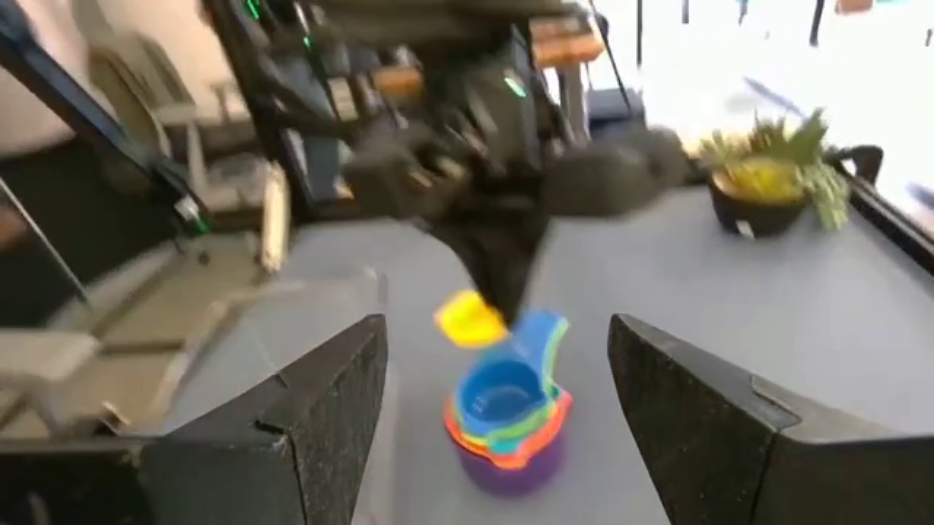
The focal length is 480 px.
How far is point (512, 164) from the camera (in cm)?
23.7
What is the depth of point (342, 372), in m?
0.075
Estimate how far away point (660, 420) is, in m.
0.086
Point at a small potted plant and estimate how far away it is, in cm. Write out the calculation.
Pixel: (774, 177)
Edges: (767, 121), (783, 231)
Size in pixels = sqrt((783 - 767)**2 + (231 - 121)**2) = 111 px
Physical size ~ 12.1 cm
Depth = focal length * physical size / size in pixels = 480 * 12.1 / 111 = 52.3 cm
